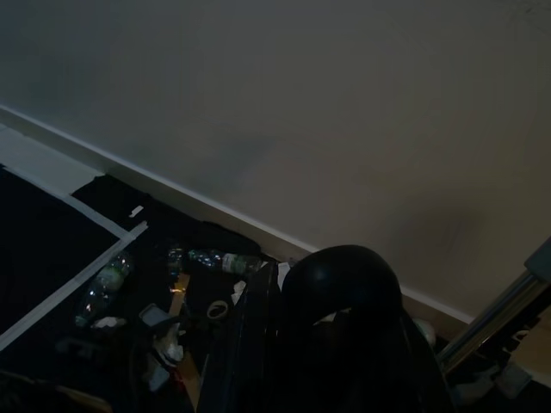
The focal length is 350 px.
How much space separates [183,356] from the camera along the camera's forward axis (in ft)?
2.51

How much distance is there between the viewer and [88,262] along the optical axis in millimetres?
920

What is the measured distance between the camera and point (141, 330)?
794mm

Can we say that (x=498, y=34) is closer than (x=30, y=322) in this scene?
Yes

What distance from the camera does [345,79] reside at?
60.1cm

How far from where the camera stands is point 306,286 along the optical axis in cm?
7.7

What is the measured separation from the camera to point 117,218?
41.03 inches

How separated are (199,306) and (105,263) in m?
0.29

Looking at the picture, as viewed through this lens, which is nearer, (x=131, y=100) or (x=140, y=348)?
(x=140, y=348)

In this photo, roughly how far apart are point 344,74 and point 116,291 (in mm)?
720

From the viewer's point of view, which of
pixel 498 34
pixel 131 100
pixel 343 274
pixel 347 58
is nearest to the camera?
pixel 343 274

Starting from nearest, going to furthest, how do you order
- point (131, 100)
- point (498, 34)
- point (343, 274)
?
1. point (343, 274)
2. point (498, 34)
3. point (131, 100)

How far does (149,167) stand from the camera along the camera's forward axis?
3.477 ft

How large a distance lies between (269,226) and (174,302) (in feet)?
1.01

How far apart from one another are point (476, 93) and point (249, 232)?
0.65 m

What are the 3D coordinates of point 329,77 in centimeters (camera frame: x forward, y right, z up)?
(61.3, 8.9, 22.2)

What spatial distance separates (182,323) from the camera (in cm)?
80.9

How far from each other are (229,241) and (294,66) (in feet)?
1.73

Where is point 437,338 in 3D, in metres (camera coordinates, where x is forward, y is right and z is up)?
(0.862, 0.394, -0.333)

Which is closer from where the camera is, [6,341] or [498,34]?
[498,34]

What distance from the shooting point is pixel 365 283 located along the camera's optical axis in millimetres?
72

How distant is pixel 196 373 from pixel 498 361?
697 millimetres

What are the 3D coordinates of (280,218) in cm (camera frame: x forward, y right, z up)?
(91.2, 0.4, -3.7)
